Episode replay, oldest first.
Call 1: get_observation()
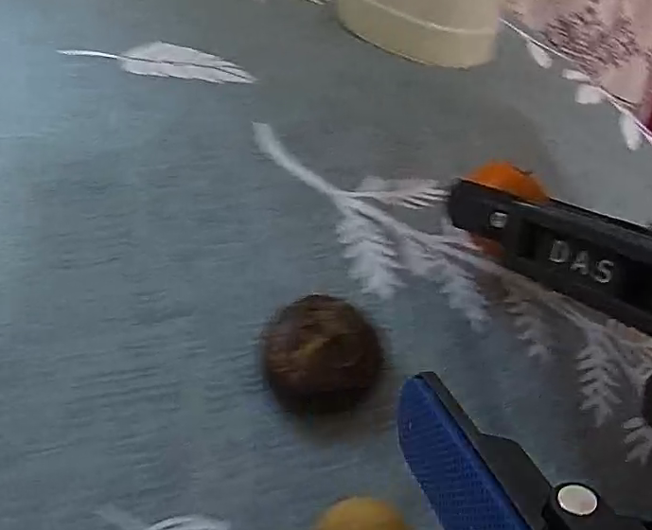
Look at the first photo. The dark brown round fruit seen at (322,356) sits eighteen centimetres from the camera.
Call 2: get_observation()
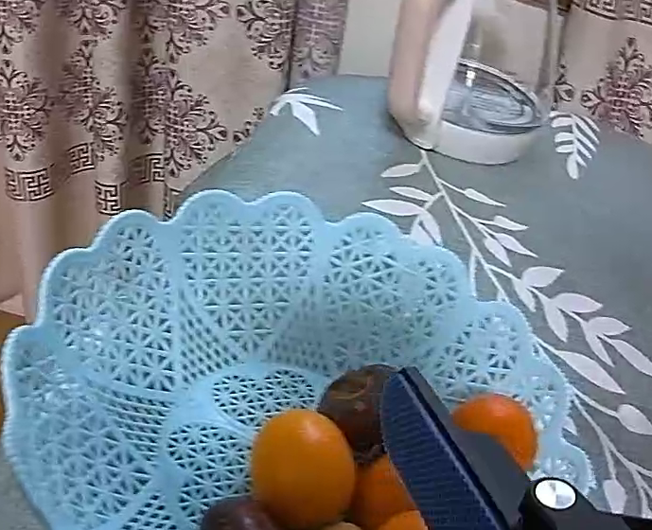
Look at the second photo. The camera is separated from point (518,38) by forty-six centimetres.
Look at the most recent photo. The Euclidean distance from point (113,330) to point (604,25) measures fifty-nine centimetres.
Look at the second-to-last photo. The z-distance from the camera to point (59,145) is twenty-five centimetres.
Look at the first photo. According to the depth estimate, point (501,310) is twenty-four centimetres from the camera.
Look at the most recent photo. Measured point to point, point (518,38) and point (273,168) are twenty-five centimetres apart.
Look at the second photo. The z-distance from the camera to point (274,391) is twenty-five centimetres.
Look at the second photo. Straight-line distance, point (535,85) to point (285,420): forty-three centimetres.
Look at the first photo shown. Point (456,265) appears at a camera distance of twenty-five centimetres.
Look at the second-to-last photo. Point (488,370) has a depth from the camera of twenty-two centimetres.
